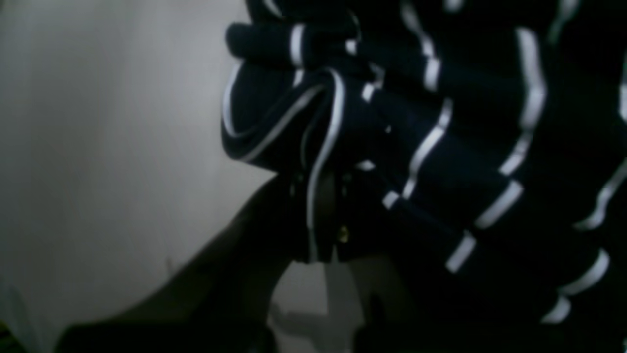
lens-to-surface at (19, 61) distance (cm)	15.8
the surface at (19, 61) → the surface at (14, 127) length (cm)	4.6
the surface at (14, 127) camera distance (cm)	17.5
